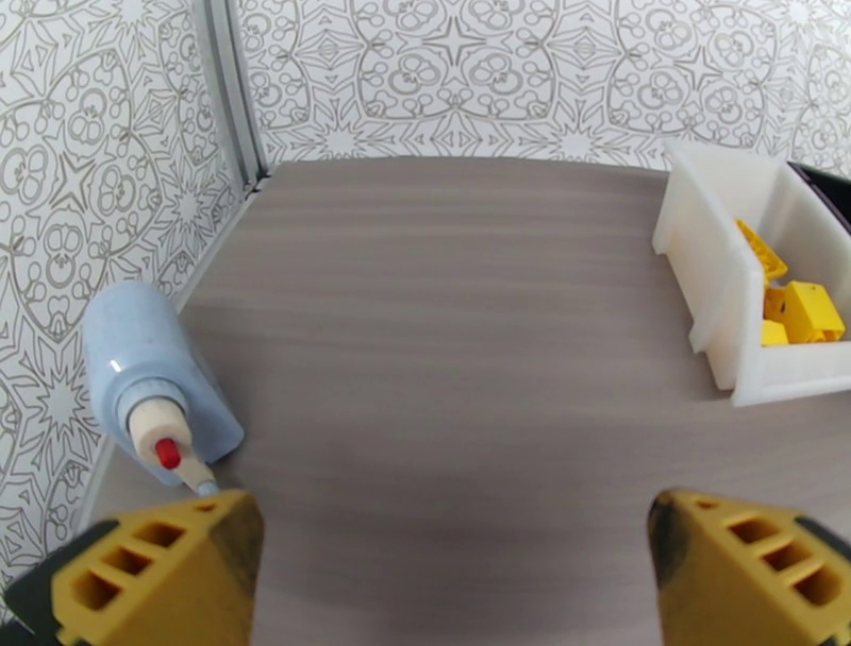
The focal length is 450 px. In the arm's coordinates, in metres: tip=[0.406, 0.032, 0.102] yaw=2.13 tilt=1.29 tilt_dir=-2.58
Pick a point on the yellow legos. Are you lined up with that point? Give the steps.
Yellow legos: pixel (793, 303)
Where the gripper would land if lowered straight down: (455, 590)
Offset right in the picture ≈ 0.204 m
Offset up in the picture ≈ 0.115 m
Picture right, in the arm's axes = (cos(yaw), sin(yaw)) = (cos(2.13), sin(2.13)) = (-0.531, 0.848)
Picture up, in the arm's axes = (-sin(yaw), cos(yaw)) = (-0.848, -0.531)
Move = offset right × picture right + offset up × picture up = 0.204 × (-0.531, 0.848) + 0.115 × (-0.848, -0.531) = (-0.206, 0.112) m
New position = tip + move = (0.406, 0.032) + (-0.206, 0.112) = (0.200, 0.144) m
Distance to move = √((-0.206)² + 0.112²) = 0.234 m
Lined up (within 0.02 m)? 0.234 ≥ 0.02, so no
